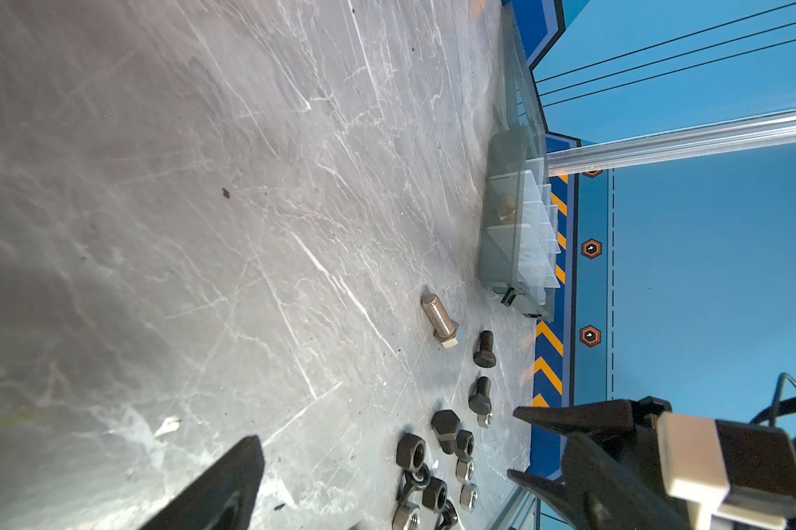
- Would lining up on the black screw @ (483, 358) mean heading right? Reply YES or NO.
= YES
- Tell me whether the jaws would still fall short of the black screw @ (483, 358) once pushed 10 cm along their axis. Reply YES or NO.
= YES
- If we only count the gripper's forward direction, how far is the small black nut @ (412, 446) from the fingertips (cm)? Leave out the unit.
= 10.3
